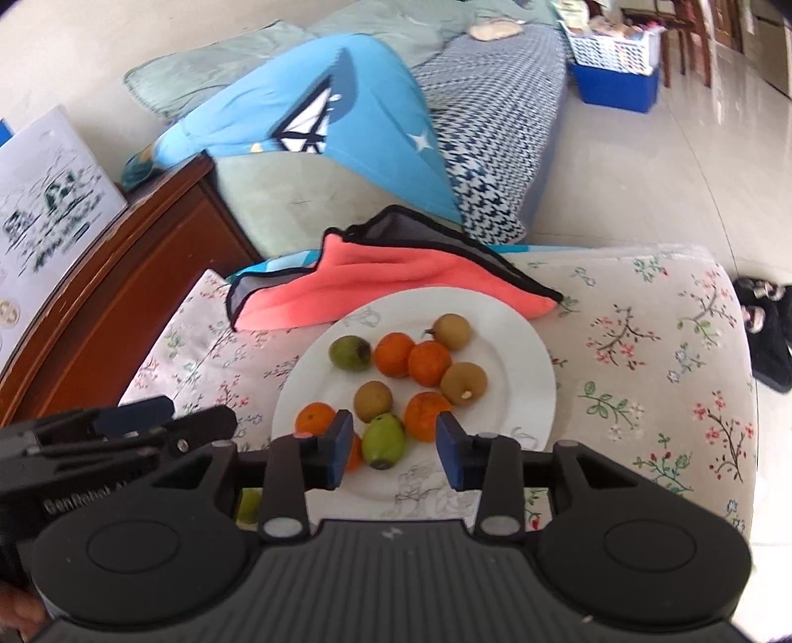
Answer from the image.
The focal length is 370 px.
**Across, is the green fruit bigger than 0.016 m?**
yes

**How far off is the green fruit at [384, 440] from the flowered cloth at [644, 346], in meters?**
A straight line from the flowered cloth to the green fruit would be 0.190 m long.

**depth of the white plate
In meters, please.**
The camera is separated from the white plate by 0.237 m.

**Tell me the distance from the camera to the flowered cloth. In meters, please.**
Relative to the camera, the flowered cloth sits at a depth of 0.214 m.

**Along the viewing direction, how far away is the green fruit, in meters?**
The depth at the green fruit is 0.215 m.

